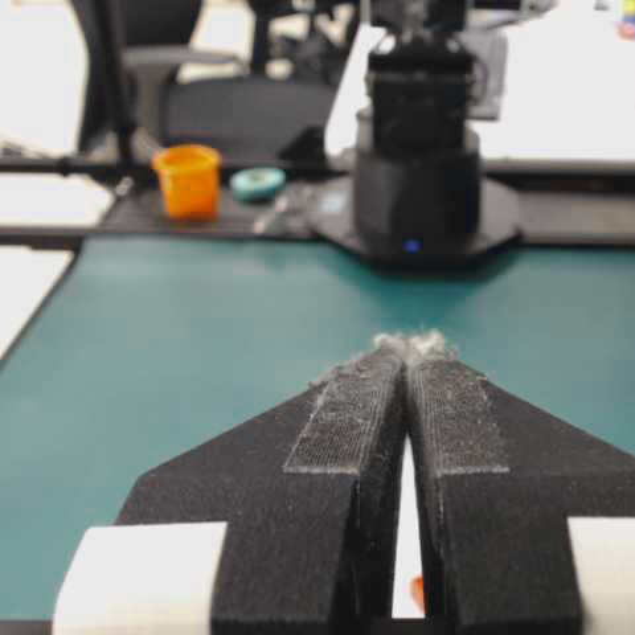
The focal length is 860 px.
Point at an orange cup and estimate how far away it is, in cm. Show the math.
Location: (187, 168)
Opposite edges: (160, 181), (218, 181)
Size in the image = 218 − 160 = 58 px
Real size ≈ 5.6 cm
Distance = focal length × real size ÷ size in the image = 860 × 5.6 ÷ 58 = 83.0 cm
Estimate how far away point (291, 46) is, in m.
2.000
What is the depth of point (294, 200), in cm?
87.8
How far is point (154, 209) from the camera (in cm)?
86.3
